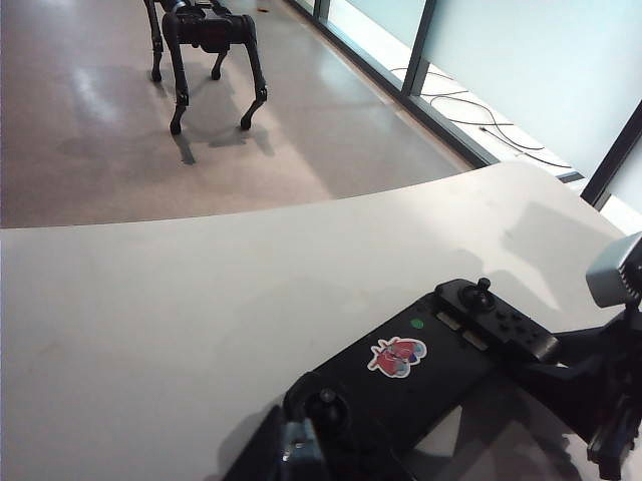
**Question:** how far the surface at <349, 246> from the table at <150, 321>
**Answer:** Around 20.1 cm

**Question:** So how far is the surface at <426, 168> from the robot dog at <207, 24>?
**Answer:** Around 101.4 cm

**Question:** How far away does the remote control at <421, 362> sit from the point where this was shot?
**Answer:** Around 34.1 cm

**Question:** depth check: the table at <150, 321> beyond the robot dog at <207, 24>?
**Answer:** No

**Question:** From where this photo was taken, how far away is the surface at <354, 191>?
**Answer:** Around 173.8 cm

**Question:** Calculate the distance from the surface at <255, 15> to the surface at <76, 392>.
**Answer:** Around 316.5 cm

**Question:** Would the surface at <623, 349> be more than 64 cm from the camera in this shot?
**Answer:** No

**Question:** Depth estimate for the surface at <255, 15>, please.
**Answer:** Around 302.2 cm

